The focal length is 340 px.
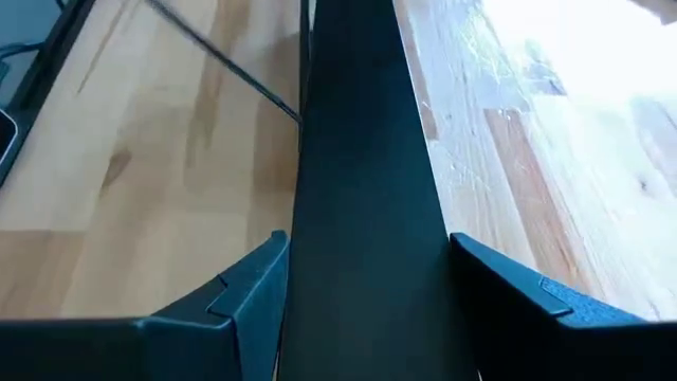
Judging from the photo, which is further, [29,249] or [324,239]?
[29,249]

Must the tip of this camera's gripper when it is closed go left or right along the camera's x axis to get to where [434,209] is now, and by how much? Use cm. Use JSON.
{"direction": "right", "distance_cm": 1.9}

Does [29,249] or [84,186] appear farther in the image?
[84,186]

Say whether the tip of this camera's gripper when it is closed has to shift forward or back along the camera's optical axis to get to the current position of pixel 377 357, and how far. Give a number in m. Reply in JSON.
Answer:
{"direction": "back", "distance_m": 0.024}

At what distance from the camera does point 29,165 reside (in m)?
0.205

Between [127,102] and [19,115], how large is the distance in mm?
63

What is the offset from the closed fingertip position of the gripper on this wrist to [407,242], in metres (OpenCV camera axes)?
(0.010, -0.003, -0.009)

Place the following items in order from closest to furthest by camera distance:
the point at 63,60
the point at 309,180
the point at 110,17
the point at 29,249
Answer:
the point at 309,180 → the point at 29,249 → the point at 63,60 → the point at 110,17

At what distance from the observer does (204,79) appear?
0.845 ft

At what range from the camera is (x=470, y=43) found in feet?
1.051

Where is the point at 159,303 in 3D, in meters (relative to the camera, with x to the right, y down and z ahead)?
(-0.092, 0.058, 0.176)

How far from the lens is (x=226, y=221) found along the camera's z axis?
0.203m

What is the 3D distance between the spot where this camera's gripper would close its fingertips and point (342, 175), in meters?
0.026

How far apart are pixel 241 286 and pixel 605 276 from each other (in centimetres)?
24.1

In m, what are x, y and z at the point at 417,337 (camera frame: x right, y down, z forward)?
(0.020, 0.037, 0.087)

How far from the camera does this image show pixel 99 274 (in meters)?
0.180

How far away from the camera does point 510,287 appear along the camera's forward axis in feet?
0.234

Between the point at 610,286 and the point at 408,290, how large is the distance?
19.5cm

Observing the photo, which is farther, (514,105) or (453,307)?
(514,105)

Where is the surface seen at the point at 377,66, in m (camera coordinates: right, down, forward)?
(0.016, -0.052, 0.144)

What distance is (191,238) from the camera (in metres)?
0.196

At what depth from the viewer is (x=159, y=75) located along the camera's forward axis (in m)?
0.254

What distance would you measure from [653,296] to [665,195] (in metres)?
0.091

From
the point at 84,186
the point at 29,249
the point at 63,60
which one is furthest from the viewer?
the point at 63,60

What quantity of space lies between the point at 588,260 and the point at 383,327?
199 mm

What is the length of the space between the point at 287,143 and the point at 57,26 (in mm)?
209

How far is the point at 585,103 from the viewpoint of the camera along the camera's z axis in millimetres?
297
